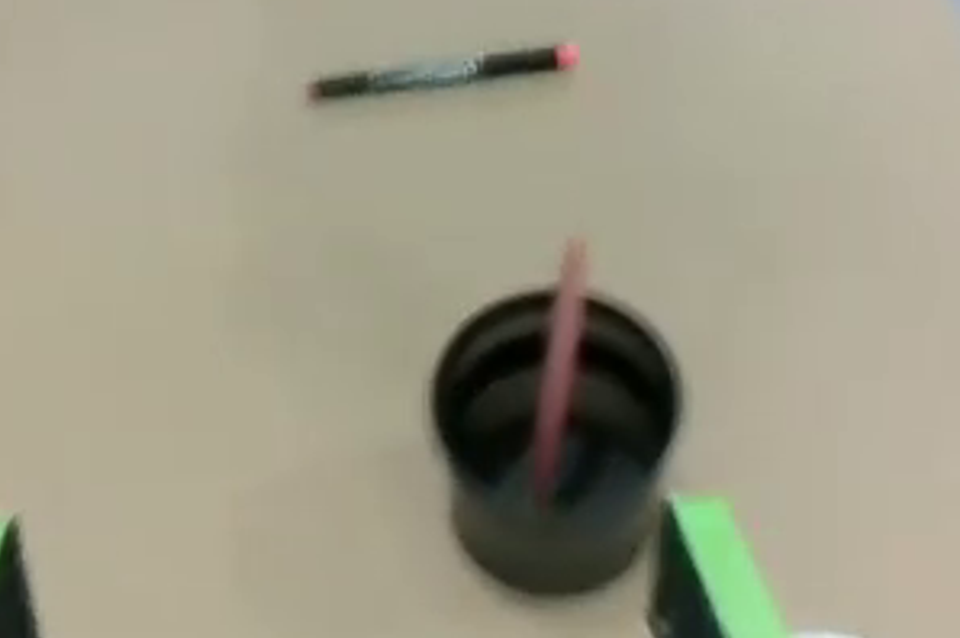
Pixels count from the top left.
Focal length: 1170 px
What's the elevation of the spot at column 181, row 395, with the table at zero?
roughly 0.0 centimetres
